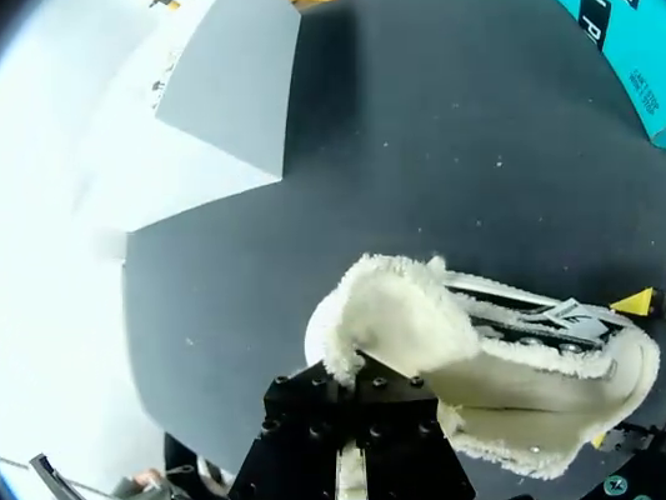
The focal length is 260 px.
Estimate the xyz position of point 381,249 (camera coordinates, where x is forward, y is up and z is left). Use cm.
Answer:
(19.7, 0.1, -3.7)

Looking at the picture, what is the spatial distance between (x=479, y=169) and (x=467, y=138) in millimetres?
29

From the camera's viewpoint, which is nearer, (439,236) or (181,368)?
(439,236)

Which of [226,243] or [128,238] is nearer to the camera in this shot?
[226,243]

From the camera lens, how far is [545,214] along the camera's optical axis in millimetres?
146

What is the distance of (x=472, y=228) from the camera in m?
0.17

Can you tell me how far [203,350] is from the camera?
0.28 m

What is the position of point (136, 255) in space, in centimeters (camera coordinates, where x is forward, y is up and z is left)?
(38.1, -0.5, 35.6)

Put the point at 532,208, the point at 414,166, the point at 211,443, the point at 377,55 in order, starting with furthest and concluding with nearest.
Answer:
the point at 211,443
the point at 377,55
the point at 414,166
the point at 532,208

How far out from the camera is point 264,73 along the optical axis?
0.21 metres

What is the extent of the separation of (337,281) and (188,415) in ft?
1.07

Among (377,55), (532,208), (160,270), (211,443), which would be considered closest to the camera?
(532,208)

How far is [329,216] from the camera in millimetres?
220

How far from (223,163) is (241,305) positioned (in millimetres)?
139

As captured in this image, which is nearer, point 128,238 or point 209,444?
point 209,444

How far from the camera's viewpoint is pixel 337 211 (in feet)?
0.71

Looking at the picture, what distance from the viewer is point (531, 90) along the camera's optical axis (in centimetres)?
15.1

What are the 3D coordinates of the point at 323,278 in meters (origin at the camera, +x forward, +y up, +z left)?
(0.216, -0.023, 0.008)

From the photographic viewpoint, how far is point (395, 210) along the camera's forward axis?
0.644 ft

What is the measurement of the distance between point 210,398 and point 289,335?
0.17 m

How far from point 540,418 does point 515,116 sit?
224 millimetres

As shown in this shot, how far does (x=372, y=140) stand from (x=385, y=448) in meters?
0.21

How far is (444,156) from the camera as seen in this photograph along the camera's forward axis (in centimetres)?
18.3
